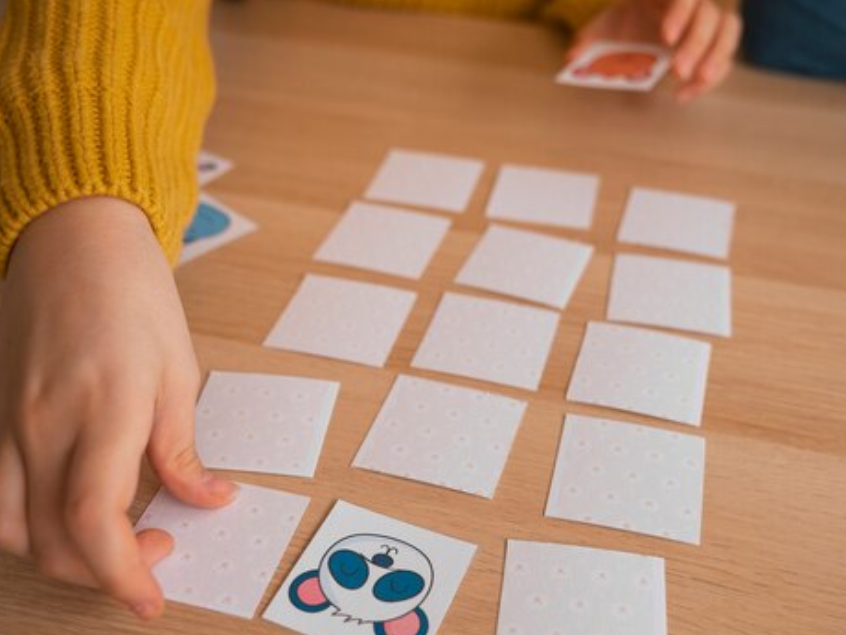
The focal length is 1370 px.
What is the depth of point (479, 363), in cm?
56.0
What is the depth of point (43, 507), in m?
0.449
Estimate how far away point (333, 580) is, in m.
0.472
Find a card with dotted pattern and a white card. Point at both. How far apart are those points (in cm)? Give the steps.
Card with dotted pattern: at (583, 621), depth: about 46.1 cm
White card: at (372, 586), depth: about 47.1 cm
Difference across the image: about 7.2 cm
Depth difference = 47.1 - 46.1 = 1.0 cm
Straight-line distance = sqrt(difference across the image^2 + depth difference^2) = sqrt(7.2^2 + 1.0^2) = 7.3 cm
